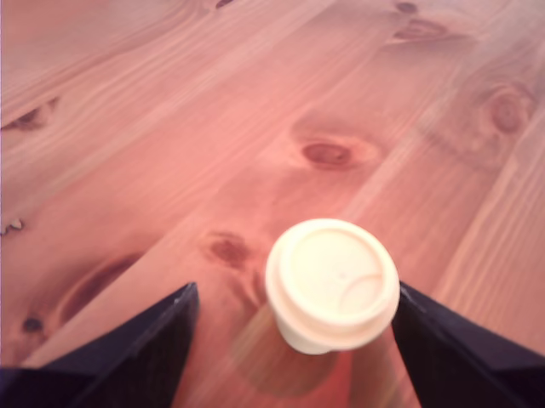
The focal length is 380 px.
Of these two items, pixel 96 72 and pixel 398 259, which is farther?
pixel 96 72

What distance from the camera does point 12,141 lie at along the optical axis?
168mm

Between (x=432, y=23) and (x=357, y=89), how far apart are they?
0.09 m

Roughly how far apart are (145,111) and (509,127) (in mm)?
188

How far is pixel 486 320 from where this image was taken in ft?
0.47

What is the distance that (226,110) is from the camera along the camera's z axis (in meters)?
0.19

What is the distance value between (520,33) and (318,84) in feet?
0.52

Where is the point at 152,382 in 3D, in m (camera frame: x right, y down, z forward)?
(-0.030, 0.043, 0.094)

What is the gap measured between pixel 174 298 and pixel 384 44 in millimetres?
201

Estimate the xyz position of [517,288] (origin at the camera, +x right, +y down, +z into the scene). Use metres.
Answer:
(0.096, 0.032, 0.153)

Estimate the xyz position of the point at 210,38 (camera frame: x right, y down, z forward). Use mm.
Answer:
(-37, -98, 222)

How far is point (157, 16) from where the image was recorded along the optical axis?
22.9cm

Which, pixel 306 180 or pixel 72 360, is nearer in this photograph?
pixel 72 360

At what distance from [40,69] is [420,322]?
0.681 ft

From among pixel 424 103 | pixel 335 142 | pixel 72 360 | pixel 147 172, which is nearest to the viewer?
pixel 72 360

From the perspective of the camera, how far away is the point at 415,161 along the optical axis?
0.607 feet

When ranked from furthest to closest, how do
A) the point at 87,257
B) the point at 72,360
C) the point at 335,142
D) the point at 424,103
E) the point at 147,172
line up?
the point at 424,103, the point at 335,142, the point at 147,172, the point at 87,257, the point at 72,360

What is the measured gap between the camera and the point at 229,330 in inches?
5.21

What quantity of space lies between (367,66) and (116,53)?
139 millimetres

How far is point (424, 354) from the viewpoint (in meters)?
0.10

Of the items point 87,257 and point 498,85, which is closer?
point 87,257

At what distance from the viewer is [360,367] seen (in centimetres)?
13.0

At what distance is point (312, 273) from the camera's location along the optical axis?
0.10 meters
